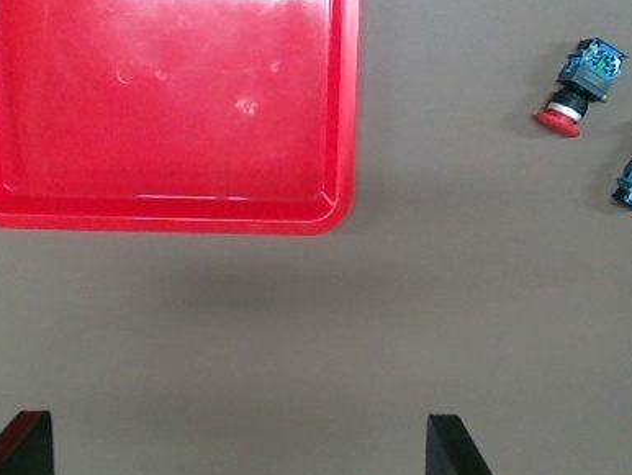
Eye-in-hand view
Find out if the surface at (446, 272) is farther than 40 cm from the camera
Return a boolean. True
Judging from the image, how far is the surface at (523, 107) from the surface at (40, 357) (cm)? 49.8
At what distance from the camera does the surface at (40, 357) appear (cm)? 59.5
